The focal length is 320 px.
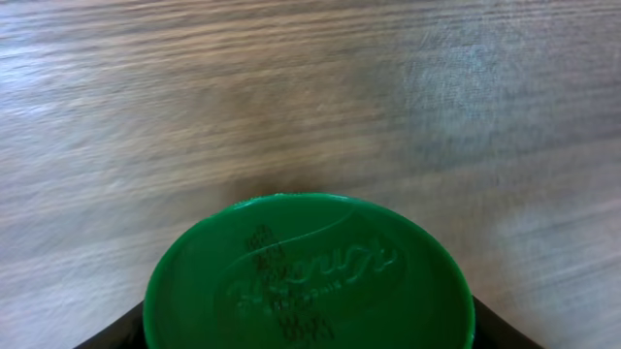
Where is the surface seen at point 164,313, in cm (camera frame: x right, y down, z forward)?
(-3.1, 2.9, 6.6)

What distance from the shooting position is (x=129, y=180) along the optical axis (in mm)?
105

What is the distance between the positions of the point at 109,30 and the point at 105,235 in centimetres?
6.7

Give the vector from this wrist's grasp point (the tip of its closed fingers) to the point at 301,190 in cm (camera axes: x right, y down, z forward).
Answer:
(-0.3, -2.8, 2.4)

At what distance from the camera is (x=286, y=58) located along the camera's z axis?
4.13 inches

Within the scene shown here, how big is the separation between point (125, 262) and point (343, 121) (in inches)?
3.69

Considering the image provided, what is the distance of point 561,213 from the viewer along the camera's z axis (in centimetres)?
15.4

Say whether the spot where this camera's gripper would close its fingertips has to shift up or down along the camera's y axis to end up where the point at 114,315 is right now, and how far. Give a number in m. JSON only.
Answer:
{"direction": "down", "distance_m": 0.019}

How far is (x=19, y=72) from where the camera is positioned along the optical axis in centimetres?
9.0

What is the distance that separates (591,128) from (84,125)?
0.668ft

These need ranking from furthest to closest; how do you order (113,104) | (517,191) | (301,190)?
(517,191), (301,190), (113,104)

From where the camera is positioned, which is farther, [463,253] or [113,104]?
[463,253]

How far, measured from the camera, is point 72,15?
0.292 feet

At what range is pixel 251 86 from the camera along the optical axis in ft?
0.34

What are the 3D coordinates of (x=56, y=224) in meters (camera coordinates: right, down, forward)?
(-0.085, 0.016, 0.104)

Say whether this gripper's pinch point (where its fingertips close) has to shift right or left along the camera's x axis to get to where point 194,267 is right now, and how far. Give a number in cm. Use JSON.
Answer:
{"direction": "left", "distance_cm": 2.5}

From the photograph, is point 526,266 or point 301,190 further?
point 526,266

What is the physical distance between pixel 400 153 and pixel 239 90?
6.5cm

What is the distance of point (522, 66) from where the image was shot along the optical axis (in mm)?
125

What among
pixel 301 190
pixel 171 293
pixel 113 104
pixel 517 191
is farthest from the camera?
pixel 517 191

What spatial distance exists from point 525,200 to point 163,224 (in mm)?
157

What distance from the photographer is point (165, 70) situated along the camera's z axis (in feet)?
0.32

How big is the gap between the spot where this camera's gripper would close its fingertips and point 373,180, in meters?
0.05

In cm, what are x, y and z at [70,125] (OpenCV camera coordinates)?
(-7.5, -1.6, 9.6)

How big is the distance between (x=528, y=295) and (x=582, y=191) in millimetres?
60

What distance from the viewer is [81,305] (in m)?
0.11

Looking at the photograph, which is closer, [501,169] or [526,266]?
[501,169]
